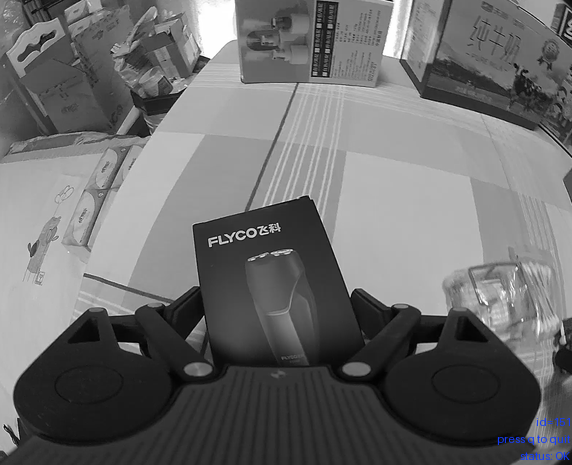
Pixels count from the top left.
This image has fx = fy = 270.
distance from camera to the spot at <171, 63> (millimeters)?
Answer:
656 mm.
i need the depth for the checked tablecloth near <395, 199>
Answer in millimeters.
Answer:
227 mm.
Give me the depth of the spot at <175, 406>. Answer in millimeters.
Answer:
46 mm.
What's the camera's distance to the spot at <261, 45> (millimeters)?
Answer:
263 mm.
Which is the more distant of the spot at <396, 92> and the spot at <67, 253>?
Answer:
The spot at <67, 253>.
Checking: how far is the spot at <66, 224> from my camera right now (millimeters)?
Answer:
525 mm.
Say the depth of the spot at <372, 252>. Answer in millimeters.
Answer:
202 mm.
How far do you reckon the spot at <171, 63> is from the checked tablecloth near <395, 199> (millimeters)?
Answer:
787 mm.
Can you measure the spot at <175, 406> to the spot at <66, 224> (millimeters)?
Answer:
724 mm.
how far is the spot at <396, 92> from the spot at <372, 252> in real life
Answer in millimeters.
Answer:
252 mm.
